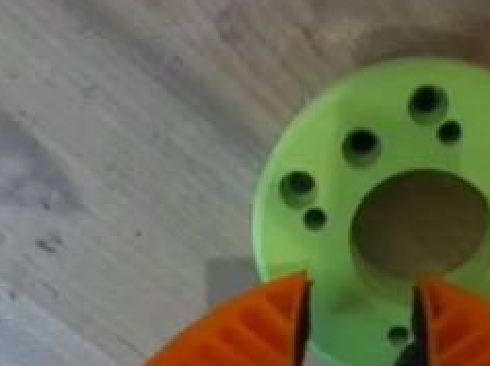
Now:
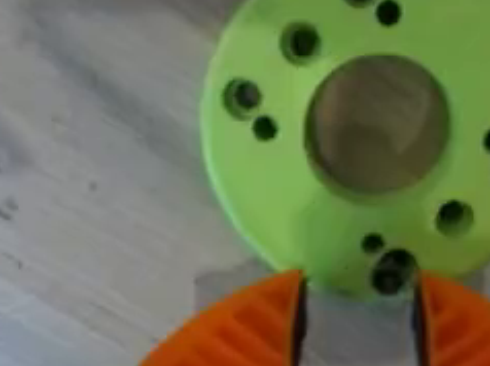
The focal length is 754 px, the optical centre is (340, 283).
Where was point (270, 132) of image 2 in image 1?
[319, 222]
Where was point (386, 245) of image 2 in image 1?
[410, 338]
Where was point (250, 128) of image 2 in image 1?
[300, 216]
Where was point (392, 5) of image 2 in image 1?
[454, 126]
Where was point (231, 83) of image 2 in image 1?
[289, 173]
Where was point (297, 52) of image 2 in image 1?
[356, 155]
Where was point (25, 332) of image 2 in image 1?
[52, 356]
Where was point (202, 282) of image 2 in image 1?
hidden
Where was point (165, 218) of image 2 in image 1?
[202, 273]
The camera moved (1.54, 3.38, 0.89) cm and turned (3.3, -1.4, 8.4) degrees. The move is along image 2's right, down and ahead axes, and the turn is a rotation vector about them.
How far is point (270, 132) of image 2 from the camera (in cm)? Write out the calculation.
Same point in image 1: (319, 222)
Lens distortion: small
Corrected for the turn = (319, 222) rotated by (-3.3, 1.4, -8.4) degrees = (332, 268)
Shift in y = 268 - 132 = 136 px
Pixels from centre = 268 - 283 = -15 px
Depth = (focal length * move down - pixels from centre * move ahead) / shift = (754 * 3.38 - (-15) * 0.89) / 136 = (2548.52 - (-13.35)) / 136 = 2561.87 / 136 = 18.8 cm
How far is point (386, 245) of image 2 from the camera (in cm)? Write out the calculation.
Same point in image 1: (410, 338)
Lens distortion: small
Corrected for the turn = (410, 338) rotated by (-3.3, 1.4, -8.4) degrees = (440, 370)
Shift in y = 370 - 245 = 125 px
Pixels from centre = 370 - 283 = 87 px
Depth = (focal length * move down - pixels from centre * move ahead) / shift = (754 * 3.38 - 87 * 0.89) / 125 = (2548.52 - 77.43) / 125 = 2471.09 / 125 = 19.8 cm
